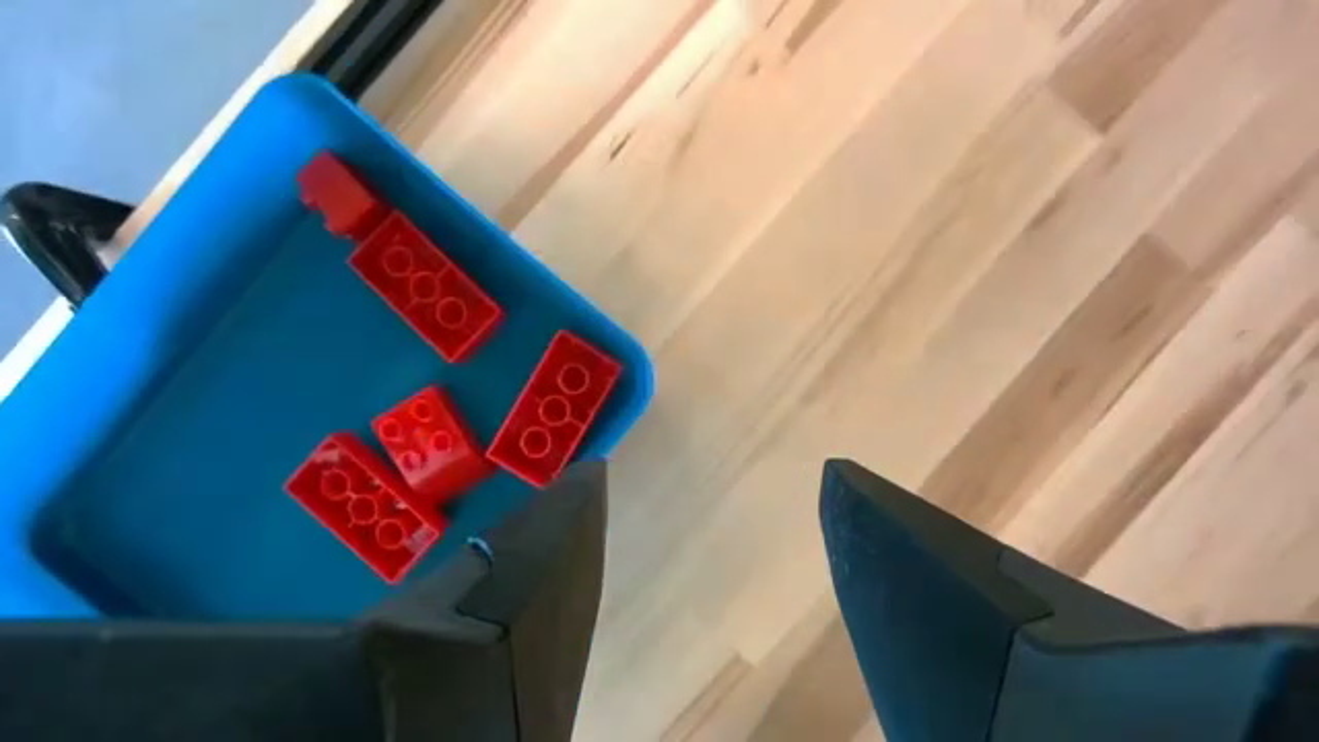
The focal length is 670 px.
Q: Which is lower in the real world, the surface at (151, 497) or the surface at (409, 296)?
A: The surface at (151, 497).
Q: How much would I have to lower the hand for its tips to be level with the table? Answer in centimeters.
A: 20.6 centimetres.
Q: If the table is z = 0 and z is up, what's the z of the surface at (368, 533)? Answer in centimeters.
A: 2.4 centimetres.
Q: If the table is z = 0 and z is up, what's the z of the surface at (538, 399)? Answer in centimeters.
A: 2.1 centimetres.
